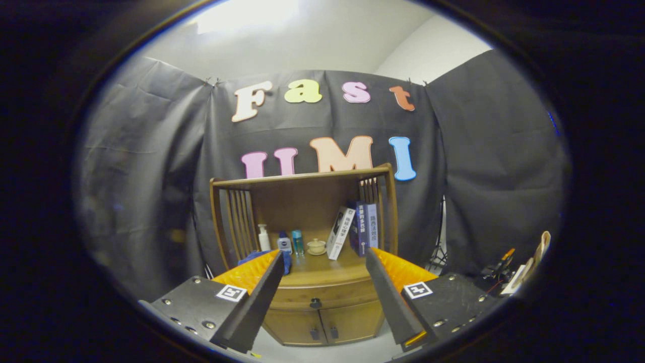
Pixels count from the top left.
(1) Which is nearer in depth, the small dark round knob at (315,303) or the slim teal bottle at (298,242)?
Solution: The small dark round knob, it seems.
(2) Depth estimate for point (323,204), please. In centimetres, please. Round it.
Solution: 80 centimetres from the camera.
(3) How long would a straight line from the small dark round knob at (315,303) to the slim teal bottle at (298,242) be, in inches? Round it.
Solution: Roughly 12 inches in a straight line.
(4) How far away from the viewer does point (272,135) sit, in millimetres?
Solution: Roughly 842 millimetres.
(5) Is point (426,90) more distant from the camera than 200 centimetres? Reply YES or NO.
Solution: NO
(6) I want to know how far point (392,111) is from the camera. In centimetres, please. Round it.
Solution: About 97 centimetres.
